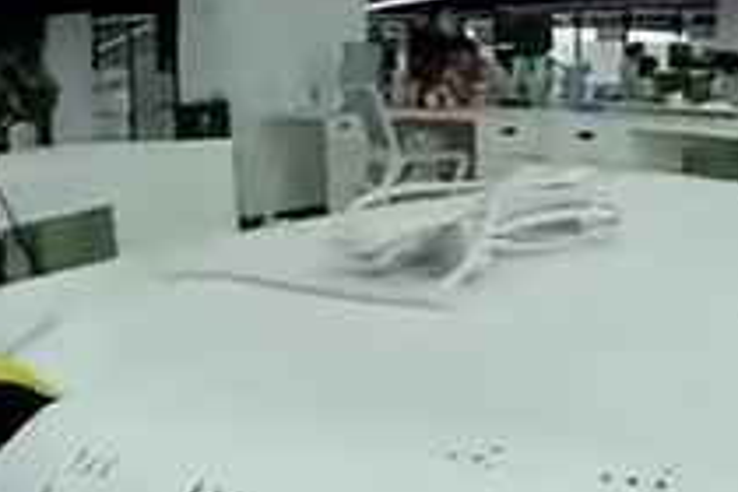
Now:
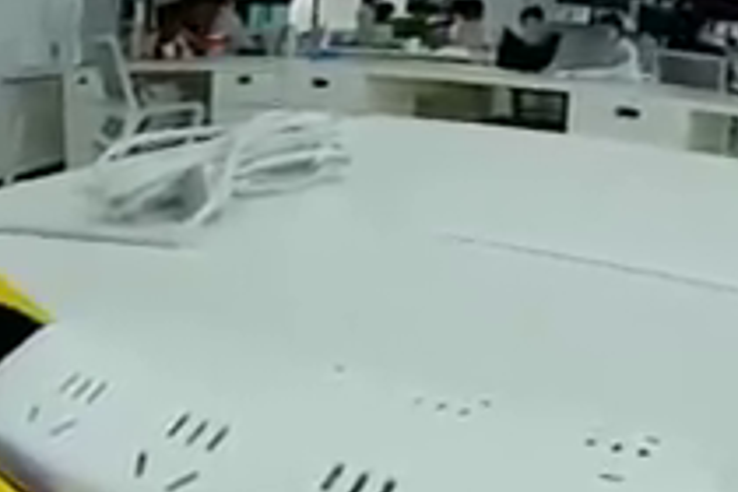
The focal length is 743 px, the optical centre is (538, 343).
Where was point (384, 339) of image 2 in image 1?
[656, 435]
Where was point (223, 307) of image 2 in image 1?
[475, 384]
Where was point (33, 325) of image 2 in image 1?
moved
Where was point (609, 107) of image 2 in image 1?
out of view
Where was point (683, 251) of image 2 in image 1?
out of view
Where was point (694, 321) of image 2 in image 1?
out of view
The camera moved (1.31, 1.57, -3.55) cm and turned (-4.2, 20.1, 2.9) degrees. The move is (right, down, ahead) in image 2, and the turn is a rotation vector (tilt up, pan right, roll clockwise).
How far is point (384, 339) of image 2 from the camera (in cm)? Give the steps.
Match in image 1: (656, 435)
Lens distortion: small
With the camera's turn undone = (656, 435) rotated by (4.2, -20.1, -2.9) degrees = (396, 381)
Shift in y = 381 - 339 = 42 px
Pixels from centre = 381 - 343 = 38 px
Depth = (focal length · move down - pixels from centre · move ahead) / shift = (743 · 1.57 - 38 · (-3.55)) / 42 = (1166.51 - (-134.9)) / 42 = 1301.41 / 42 = 31.0 cm
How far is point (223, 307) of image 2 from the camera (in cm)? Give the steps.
Match in image 1: (475, 384)
Lens distortion: too large to triangulate
Depth by eye ≈ 31.9 cm
